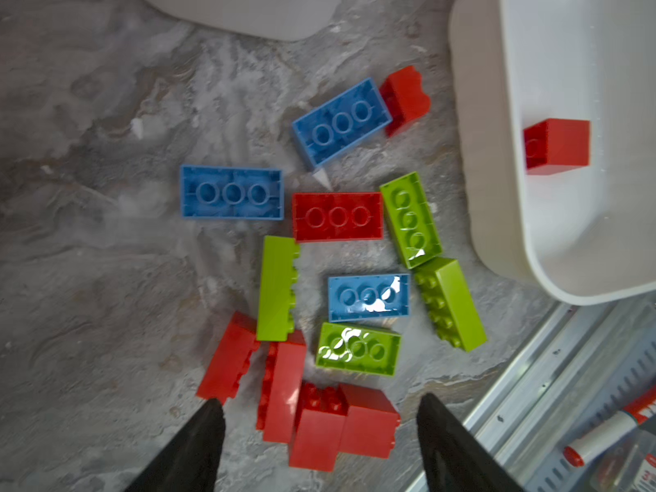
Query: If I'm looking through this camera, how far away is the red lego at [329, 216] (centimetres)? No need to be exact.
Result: The camera is separated from the red lego at [329, 216] by 19cm.
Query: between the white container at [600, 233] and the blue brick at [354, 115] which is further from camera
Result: Of the white container at [600, 233] and the blue brick at [354, 115], the one with the larger depth is the white container.
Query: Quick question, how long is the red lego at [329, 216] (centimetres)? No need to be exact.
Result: At full length, the red lego at [329, 216] measures close to 6cm.
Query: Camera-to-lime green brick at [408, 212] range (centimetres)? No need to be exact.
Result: From the lens, the lime green brick at [408, 212] is about 21cm away.
